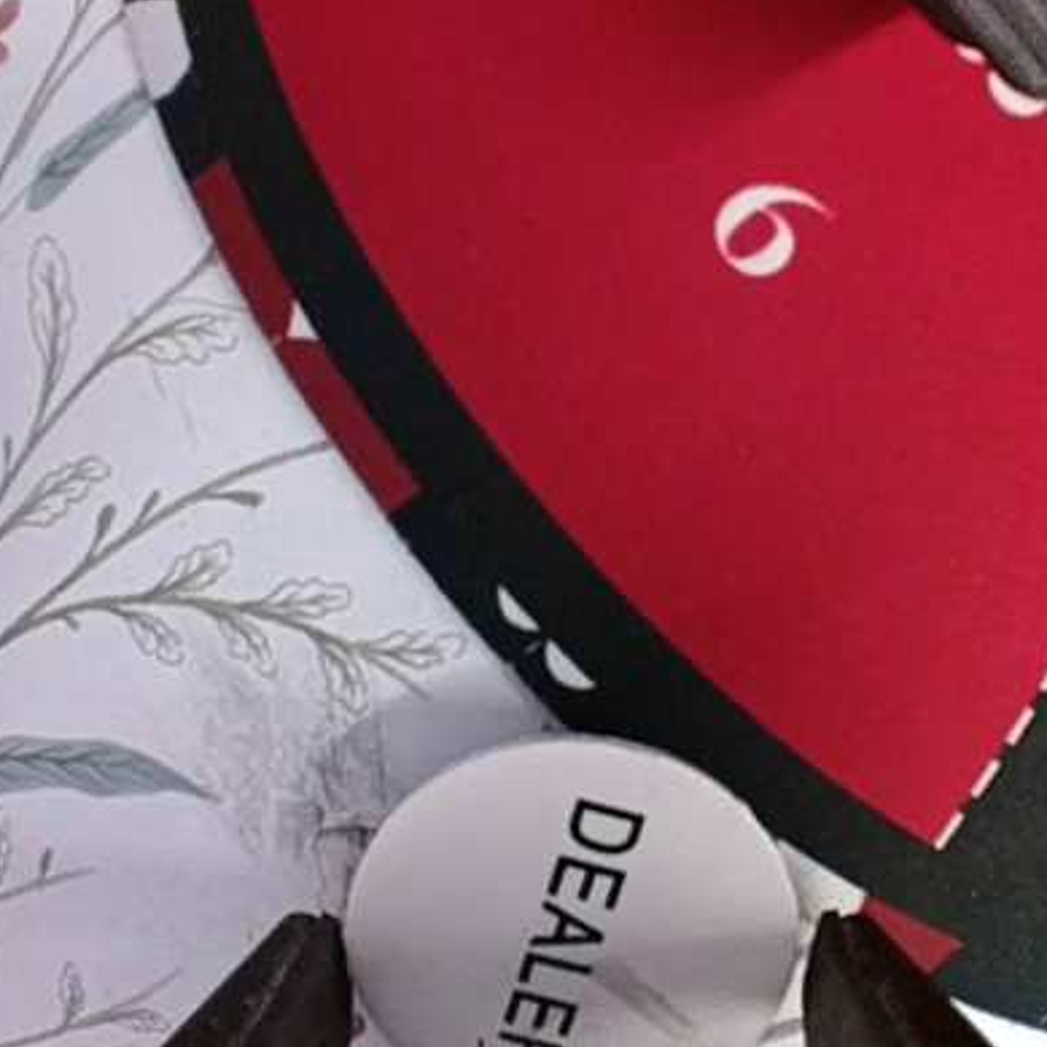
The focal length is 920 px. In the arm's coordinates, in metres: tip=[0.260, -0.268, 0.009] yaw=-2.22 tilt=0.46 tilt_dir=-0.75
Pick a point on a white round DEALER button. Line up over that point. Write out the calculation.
White round DEALER button: at (574, 919)
Going straight down, the gripper lands at: (579, 961)
Offset right in the image ≈ -0.001 m
Offset up in the image ≈ 0.009 m
Image right, in the arm's axes = (cos(yaw), sin(yaw)) = (cos(-2.22), sin(-2.22)) = (-0.605, -0.797)
Image up, in the arm's axes = (-sin(yaw), cos(yaw)) = (0.797, -0.605)
Move = offset right × image right + offset up × image up = -0.001 × (-0.605, -0.797) + 0.009 × (0.797, -0.605) = (0.008, -0.005) m
Goal = tip + move = (0.260, -0.268) + (0.008, -0.005) = (0.268, -0.273) m
Distance to move = √(0.008² + (-0.005)²) = 0.009 m
Lined up to begin with (within 0.02 m)? 0.009 < 0.02, so yes
